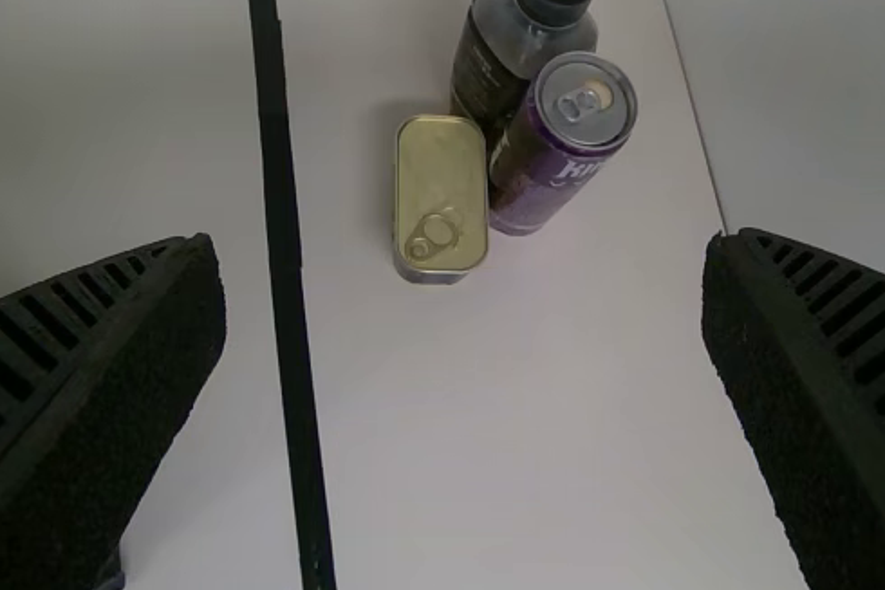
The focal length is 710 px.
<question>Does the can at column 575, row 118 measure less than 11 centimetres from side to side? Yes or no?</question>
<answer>Yes.</answer>
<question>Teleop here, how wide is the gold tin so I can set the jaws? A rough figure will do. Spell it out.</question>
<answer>Six centimetres.</answer>
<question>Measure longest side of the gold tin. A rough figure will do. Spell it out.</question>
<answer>Ten centimetres.</answer>
